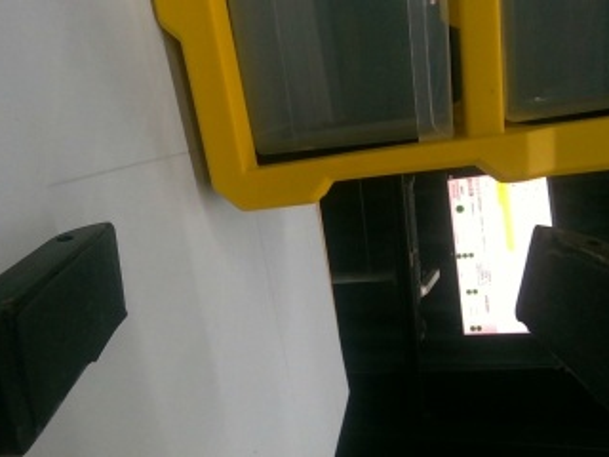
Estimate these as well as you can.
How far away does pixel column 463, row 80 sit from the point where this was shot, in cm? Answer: 14.3 centimeters
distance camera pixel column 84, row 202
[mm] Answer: 116 millimeters
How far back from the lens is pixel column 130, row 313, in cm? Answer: 13.2 centimeters
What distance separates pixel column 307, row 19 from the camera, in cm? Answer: 15.6 centimeters
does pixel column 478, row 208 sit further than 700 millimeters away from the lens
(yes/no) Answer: yes
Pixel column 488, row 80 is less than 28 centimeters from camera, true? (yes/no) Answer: yes
